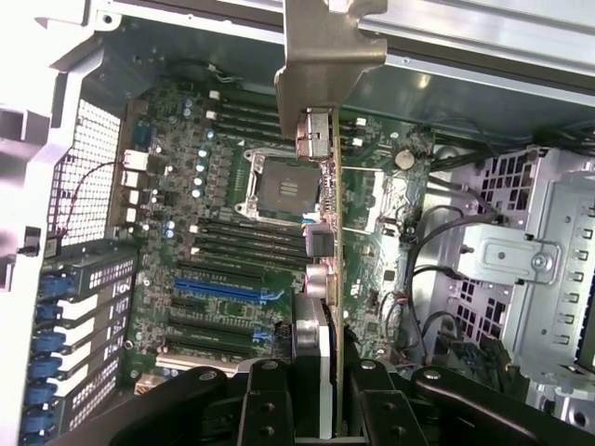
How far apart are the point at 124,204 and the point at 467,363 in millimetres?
348

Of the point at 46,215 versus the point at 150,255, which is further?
the point at 150,255

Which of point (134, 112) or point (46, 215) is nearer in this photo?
point (46, 215)

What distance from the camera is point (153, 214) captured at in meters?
0.371

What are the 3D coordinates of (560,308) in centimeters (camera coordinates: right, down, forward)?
(22.9, 7.1, 31.5)

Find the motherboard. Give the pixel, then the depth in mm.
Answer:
(177, 186), 376 mm

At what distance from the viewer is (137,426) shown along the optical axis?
0.080 m

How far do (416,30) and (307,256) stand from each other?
10.61 inches

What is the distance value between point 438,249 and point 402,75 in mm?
215

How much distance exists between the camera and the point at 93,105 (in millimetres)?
282

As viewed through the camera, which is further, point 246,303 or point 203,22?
point 246,303

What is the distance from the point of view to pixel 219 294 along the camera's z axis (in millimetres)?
382

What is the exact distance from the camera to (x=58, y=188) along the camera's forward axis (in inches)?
9.89

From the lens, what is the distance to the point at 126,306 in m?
0.373

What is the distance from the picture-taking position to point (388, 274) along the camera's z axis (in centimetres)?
38.7

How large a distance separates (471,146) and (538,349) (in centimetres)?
21.2

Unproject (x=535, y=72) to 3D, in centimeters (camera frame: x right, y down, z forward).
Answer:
(15.5, -10.0, 23.4)

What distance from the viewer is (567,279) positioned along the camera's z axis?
12.31 inches
